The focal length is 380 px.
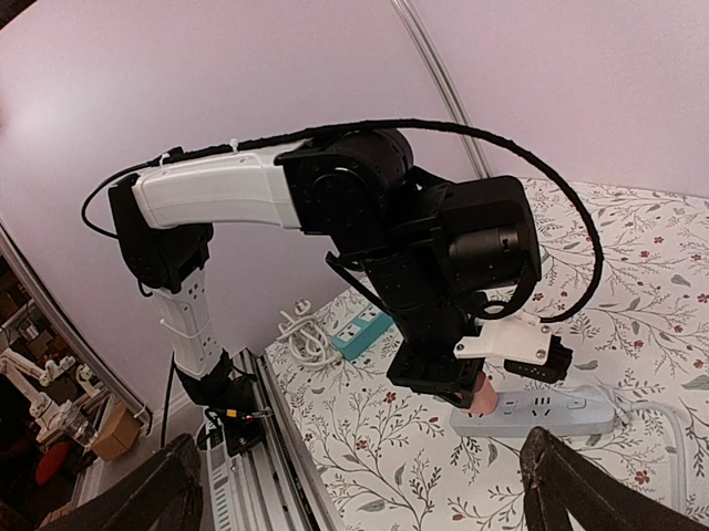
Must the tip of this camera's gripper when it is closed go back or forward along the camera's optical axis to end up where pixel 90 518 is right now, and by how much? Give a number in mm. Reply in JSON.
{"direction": "back", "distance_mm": 44}

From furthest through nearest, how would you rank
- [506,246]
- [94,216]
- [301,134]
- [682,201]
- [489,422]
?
[94,216] → [682,201] → [489,422] → [301,134] → [506,246]

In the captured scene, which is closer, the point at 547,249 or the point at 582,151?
the point at 547,249

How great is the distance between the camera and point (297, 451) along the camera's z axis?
0.472m

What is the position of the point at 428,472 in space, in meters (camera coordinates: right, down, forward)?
(0.077, 0.224, 0.356)

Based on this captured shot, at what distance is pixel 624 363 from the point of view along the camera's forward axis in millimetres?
328

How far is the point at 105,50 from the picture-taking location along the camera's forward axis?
21.57 inches

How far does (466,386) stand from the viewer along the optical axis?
0.291m

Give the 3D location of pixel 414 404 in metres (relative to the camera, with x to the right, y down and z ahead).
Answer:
(0.075, 0.178, 0.452)

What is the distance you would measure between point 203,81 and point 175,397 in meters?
0.670

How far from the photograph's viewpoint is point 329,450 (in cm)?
44.9

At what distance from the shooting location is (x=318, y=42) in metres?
0.715

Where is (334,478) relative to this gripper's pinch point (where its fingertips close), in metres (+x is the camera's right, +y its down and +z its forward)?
(-0.027, 0.208, 0.314)

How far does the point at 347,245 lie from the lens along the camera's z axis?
9.48 inches

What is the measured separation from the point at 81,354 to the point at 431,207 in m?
0.789

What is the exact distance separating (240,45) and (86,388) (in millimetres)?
1162

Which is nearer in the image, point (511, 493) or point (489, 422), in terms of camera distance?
point (511, 493)

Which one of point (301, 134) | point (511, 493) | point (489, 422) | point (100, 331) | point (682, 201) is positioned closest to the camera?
point (301, 134)

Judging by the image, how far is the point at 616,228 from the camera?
50.8 cm

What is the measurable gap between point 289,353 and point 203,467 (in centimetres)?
27.4

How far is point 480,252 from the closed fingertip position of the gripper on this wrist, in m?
0.158

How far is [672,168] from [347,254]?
596 mm

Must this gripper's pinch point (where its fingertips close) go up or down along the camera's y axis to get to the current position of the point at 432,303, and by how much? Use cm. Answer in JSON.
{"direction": "up", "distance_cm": 2.4}

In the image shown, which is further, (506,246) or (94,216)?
(94,216)

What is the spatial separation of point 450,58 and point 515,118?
0.702 ft

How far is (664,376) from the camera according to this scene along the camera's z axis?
284 mm

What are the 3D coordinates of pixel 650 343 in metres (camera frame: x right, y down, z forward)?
(0.327, 0.089, 0.324)
